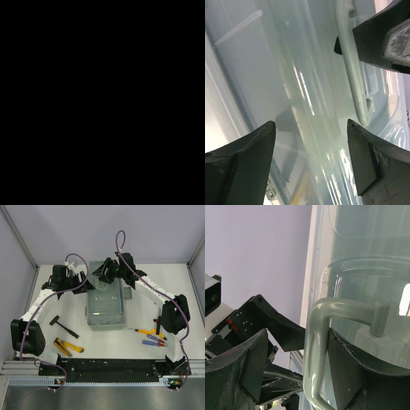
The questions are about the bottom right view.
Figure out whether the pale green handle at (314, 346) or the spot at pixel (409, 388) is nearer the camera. The spot at pixel (409, 388).
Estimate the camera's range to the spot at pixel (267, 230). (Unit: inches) 22.6 inches.
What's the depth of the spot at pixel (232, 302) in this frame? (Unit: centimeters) 61.4 centimeters.
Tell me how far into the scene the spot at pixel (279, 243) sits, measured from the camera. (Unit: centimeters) 61.1 centimeters.
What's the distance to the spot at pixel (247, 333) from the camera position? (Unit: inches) 8.7 inches.
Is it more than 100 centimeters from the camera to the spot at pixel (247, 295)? Nope.
